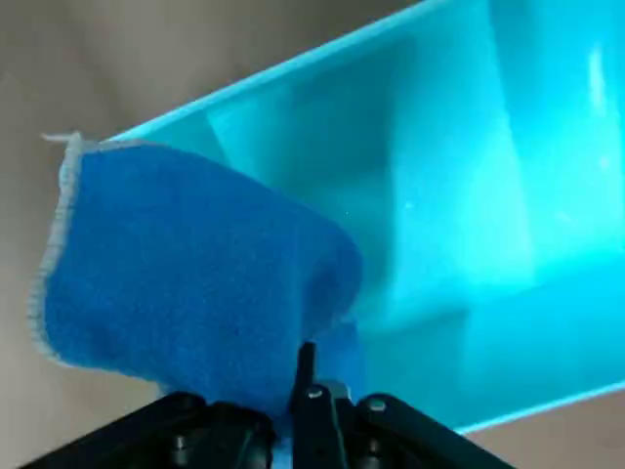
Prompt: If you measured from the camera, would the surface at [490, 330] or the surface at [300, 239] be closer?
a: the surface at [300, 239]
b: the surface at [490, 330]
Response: a

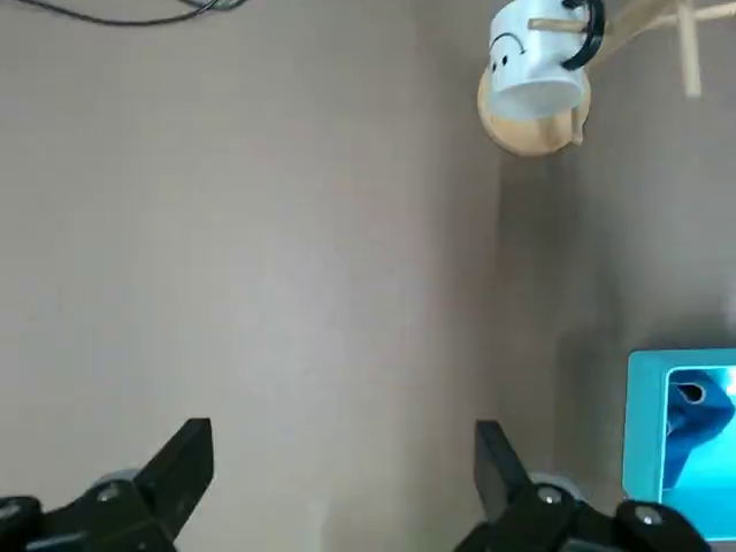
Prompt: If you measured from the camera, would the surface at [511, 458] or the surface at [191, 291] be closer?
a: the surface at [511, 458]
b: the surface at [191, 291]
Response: a

